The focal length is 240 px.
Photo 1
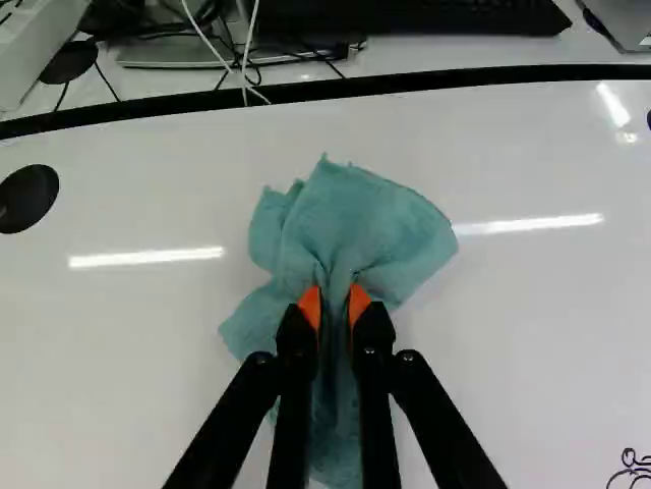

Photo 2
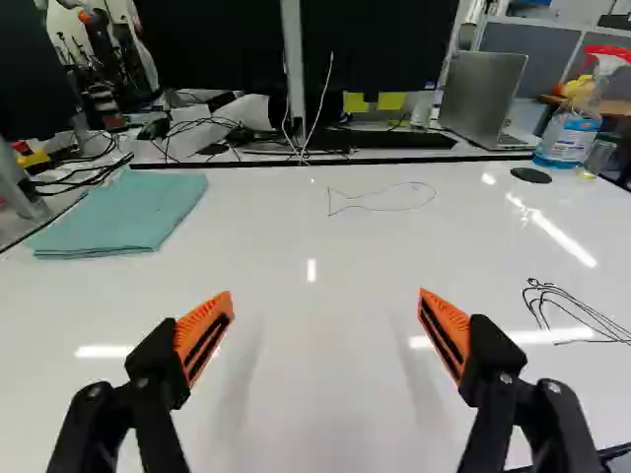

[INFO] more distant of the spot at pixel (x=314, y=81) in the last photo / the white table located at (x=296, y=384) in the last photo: the spot at pixel (x=314, y=81) in the last photo
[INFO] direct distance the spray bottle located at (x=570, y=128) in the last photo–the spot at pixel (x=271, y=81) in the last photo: 30.2 inches
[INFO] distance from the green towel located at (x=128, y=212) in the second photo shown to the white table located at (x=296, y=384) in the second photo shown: 16.4 inches
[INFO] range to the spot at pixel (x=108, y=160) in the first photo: 11.1 inches
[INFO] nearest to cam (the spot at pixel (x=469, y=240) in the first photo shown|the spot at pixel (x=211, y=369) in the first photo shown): the spot at pixel (x=211, y=369) in the first photo shown
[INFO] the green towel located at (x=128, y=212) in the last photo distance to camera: 16.1 inches
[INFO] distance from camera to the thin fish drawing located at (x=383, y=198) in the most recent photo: 19.3 inches
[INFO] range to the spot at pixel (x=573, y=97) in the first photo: 12.4 inches
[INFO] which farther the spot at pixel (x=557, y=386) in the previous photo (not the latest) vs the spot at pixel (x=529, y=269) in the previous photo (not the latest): the spot at pixel (x=529, y=269) in the previous photo (not the latest)
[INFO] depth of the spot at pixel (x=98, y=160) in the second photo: 29.4 inches
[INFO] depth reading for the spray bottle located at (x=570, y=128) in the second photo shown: 21.7 inches
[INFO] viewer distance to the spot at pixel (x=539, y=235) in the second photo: 15.6 inches
